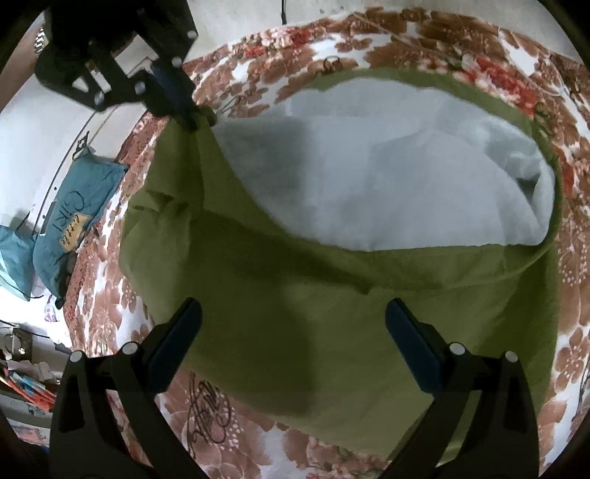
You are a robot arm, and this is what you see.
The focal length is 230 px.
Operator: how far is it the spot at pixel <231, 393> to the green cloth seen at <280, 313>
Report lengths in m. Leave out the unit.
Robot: 0.074
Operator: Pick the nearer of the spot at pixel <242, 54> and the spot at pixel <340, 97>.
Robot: spot at pixel <340, 97>
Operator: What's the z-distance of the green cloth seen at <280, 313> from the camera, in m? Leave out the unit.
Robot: 0.137
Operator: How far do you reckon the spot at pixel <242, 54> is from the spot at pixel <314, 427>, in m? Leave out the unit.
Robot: 0.884
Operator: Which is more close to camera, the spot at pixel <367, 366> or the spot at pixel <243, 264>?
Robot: spot at pixel <367, 366>
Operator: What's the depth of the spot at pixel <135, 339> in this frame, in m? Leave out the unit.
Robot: 0.316
